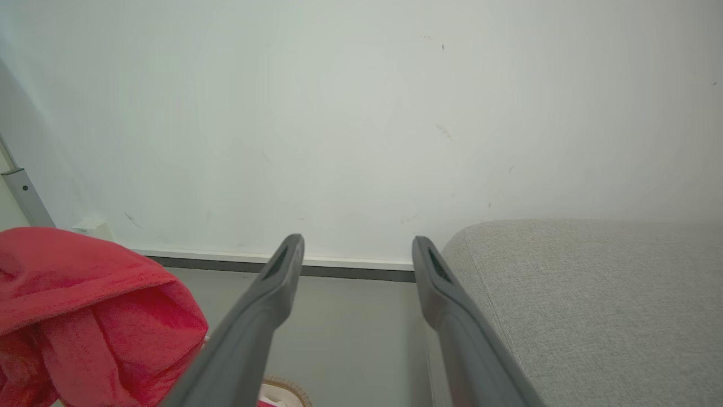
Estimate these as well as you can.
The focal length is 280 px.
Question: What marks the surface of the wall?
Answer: Small dark scuffs and specks

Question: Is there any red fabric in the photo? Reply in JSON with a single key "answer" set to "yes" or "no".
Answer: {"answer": "yes"}

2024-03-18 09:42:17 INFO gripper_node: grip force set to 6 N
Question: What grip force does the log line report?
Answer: 6 N

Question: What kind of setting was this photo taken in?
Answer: Indoors, by a white wall

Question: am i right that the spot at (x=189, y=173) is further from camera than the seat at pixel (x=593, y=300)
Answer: yes

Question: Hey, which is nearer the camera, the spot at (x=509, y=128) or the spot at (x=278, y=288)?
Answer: the spot at (x=278, y=288)

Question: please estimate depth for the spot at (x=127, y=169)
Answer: roughly 749 mm

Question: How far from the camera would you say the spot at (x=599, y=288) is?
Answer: roughly 273 mm

